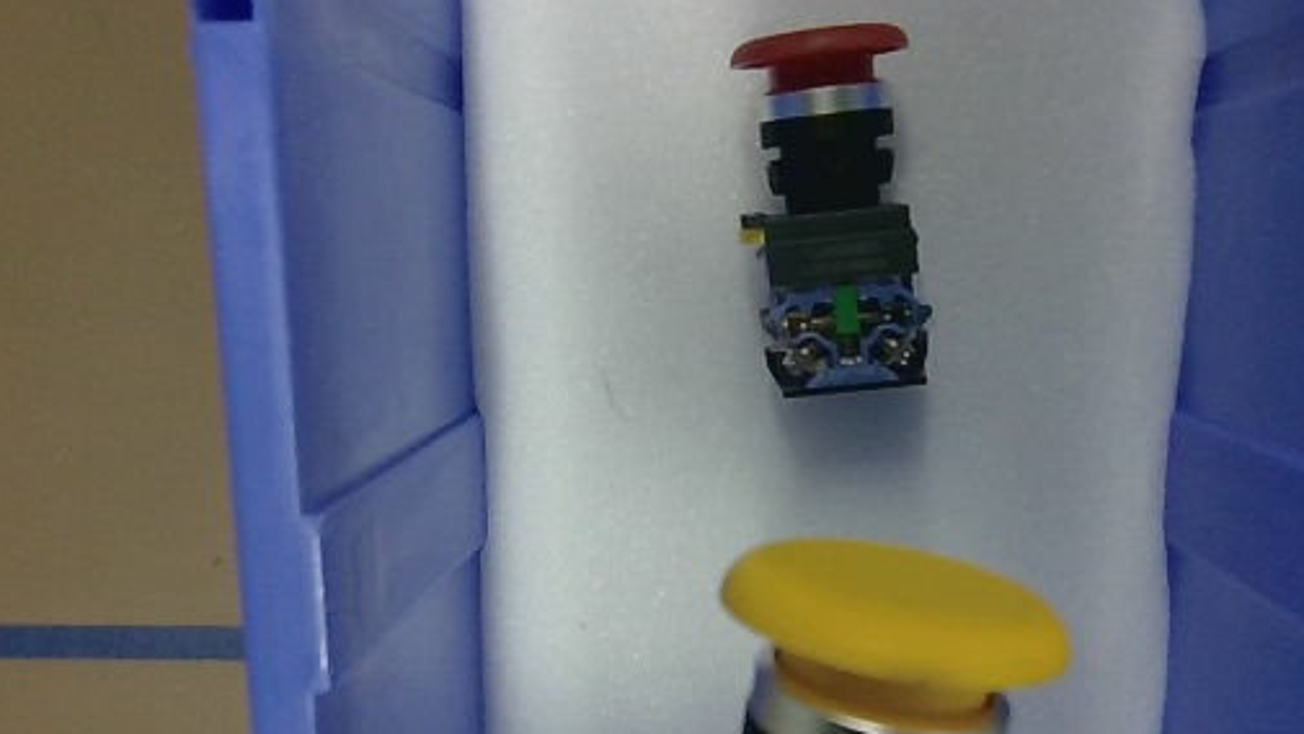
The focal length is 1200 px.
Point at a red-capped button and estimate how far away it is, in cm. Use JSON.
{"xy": [822, 55], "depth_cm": 24.7}
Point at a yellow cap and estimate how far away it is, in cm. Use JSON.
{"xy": [902, 637], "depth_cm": 13.2}
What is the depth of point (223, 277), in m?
0.18
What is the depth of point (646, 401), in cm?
29.3
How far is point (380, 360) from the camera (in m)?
0.23
